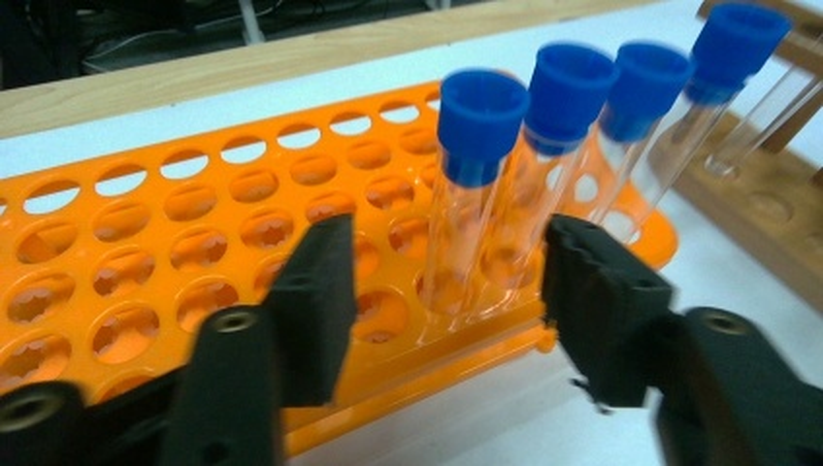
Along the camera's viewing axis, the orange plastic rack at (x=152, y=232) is 14 cm out.
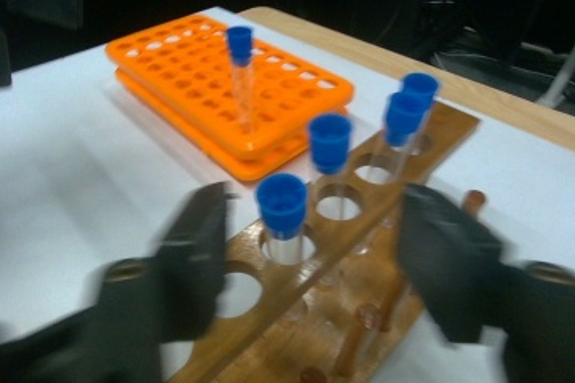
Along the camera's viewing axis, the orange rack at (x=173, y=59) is 34 cm out.
